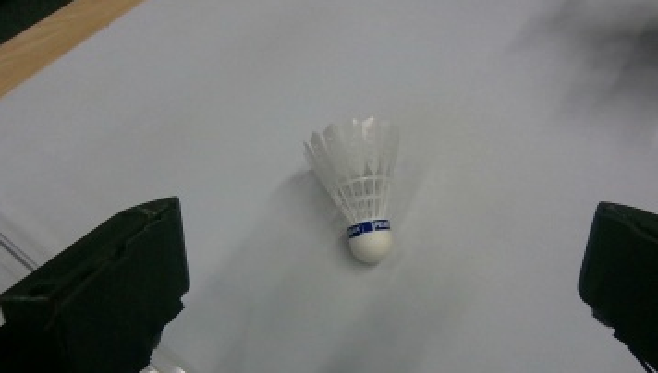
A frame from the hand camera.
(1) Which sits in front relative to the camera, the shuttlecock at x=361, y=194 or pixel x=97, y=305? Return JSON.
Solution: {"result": "pixel x=97, y=305"}
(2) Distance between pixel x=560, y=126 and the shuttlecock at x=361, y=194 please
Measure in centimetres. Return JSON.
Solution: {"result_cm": 17.7}
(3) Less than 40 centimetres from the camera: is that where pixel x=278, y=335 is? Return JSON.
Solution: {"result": true}
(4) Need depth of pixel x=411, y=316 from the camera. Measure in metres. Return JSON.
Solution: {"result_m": 0.228}
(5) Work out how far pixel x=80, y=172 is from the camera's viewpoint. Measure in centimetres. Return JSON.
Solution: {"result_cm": 29.4}
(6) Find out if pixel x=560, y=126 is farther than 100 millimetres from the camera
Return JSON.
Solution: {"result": true}
